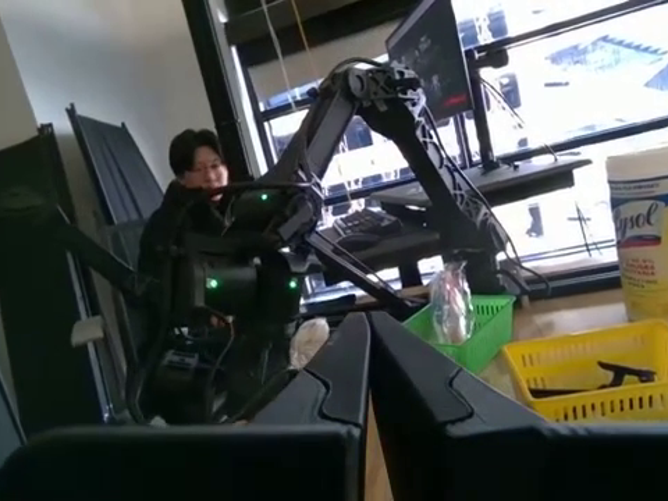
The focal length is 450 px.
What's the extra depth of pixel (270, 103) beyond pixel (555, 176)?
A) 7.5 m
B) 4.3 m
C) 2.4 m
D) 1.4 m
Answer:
C)
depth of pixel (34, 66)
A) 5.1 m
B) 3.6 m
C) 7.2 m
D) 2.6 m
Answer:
D)
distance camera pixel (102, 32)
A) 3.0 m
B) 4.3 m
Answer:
A)
